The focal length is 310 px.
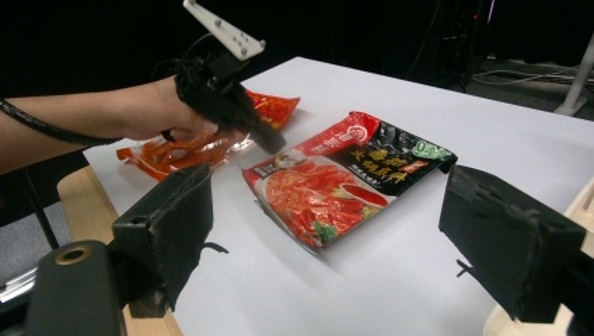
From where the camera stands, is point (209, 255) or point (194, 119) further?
point (194, 119)

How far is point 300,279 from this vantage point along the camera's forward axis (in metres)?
0.27

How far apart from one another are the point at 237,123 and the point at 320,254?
0.16 m

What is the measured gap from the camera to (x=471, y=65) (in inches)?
62.97

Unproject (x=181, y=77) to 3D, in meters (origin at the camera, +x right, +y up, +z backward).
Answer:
(-0.120, 0.094, -0.318)

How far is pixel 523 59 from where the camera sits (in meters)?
1.91

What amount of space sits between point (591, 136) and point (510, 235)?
41.7cm

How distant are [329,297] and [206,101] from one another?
223 mm

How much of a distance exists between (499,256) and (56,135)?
403 mm

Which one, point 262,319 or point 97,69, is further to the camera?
point 97,69

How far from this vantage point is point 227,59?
0.30 metres

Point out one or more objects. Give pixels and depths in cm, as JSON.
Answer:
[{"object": "orange packets", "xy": [175, 150], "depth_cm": 43.4}, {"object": "packet", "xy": [350, 182], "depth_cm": 32.3}]

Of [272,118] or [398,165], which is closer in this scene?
[398,165]

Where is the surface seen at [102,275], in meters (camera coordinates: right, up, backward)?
(-0.035, -0.019, -0.054)

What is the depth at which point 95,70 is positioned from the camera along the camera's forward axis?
102.8cm

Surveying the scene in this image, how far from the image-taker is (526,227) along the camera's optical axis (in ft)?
0.21

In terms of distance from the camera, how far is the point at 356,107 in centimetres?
50.0

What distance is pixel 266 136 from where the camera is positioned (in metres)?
0.36
